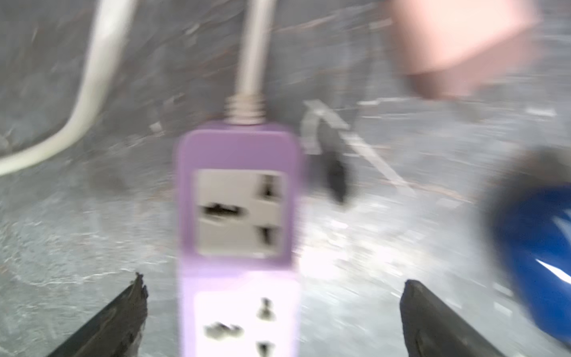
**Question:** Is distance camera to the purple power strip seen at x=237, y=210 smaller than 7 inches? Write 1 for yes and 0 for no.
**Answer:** 1

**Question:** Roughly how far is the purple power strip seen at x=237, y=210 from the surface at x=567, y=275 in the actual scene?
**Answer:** 6 inches.

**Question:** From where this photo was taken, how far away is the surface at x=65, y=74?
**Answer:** 5 inches.

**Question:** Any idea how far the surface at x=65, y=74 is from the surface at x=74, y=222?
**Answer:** 3 inches.

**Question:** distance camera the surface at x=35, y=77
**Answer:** 5 inches.

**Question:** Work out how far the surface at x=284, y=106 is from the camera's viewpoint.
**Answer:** 5 inches.

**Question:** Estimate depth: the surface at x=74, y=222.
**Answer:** 5 inches.

